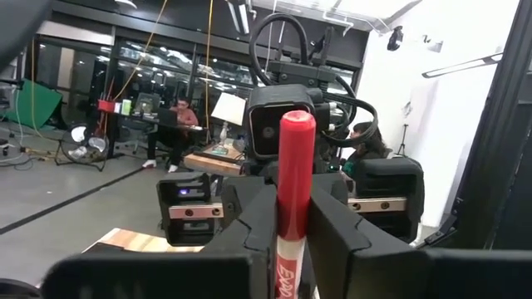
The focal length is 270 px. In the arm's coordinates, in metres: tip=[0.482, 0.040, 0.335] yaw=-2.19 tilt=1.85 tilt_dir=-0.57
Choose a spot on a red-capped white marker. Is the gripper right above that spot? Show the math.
Red-capped white marker: at (297, 158)
Going straight down, the gripper lands at: (279, 277)
Error right in the picture ≈ -0.004 m
Error up in the picture ≈ -0.027 m (measured parallel to the ground, though from here the point appears above the landing spot)
Picture right, in the arm's axes = (cos(yaw), sin(yaw)) = (cos(-2.19), sin(-2.19)) = (-0.580, -0.814)
Picture up, in the arm's axes = (-sin(yaw), cos(yaw)) = (0.814, -0.580)
Move = error right × picture right + error up × picture up = -0.004 × (-0.580, -0.814) + (-0.027) × (0.814, -0.580) = (-0.020, 0.019) m
Target = tip + move = (0.482, 0.040) + (-0.020, 0.019) = (0.462, 0.059) m
Distance to move = √((-0.020)² + 0.019²) = 0.028 m
Lined up (within 0.02 m)? 0.028 ≥ 0.02, so no
